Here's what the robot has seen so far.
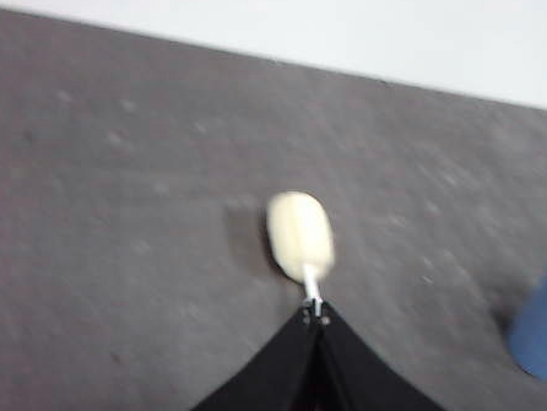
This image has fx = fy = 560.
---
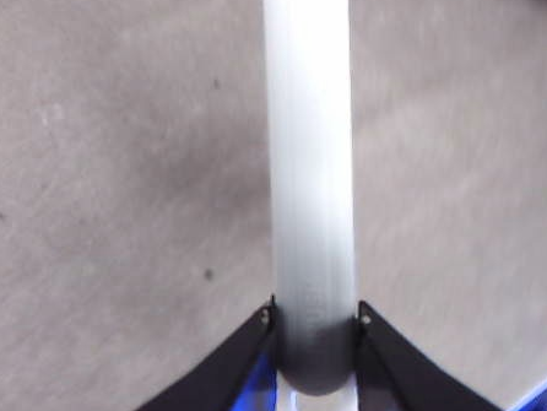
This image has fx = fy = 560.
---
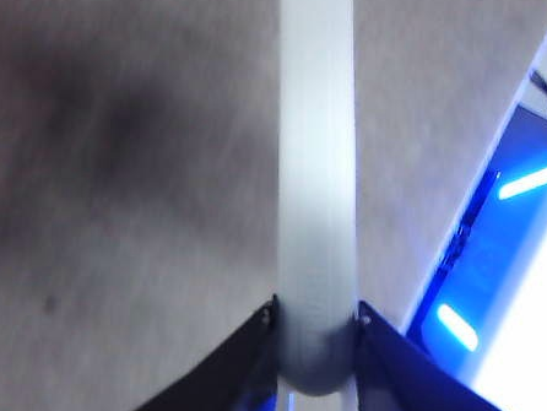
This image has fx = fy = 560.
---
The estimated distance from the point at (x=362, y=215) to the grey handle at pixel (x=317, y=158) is 0.156 metres.
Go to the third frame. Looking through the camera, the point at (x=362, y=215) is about 0.264 metres away.
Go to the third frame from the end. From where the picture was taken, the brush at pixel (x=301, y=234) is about 0.442 metres away.
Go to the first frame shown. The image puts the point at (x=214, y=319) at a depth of 0.430 metres.
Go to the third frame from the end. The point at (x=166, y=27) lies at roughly 0.765 metres from the camera.
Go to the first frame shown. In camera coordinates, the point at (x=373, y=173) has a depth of 0.669 metres.
